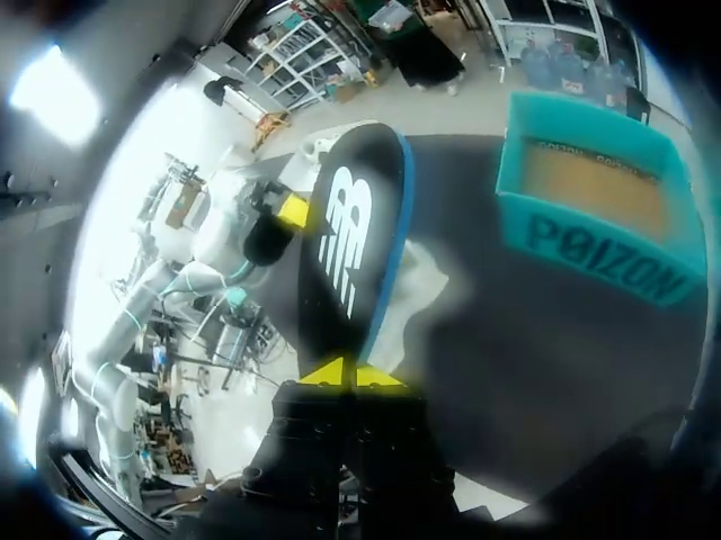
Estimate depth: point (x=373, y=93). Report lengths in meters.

That's 2.559 m.

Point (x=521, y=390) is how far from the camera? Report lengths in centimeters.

Maybe 27.2 cm.

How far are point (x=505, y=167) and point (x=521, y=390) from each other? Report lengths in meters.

It comes to 0.344 m.

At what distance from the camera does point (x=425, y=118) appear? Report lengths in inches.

About 71.6 in.

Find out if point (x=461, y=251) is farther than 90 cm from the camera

No.

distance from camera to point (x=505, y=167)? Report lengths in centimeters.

26.9 cm.

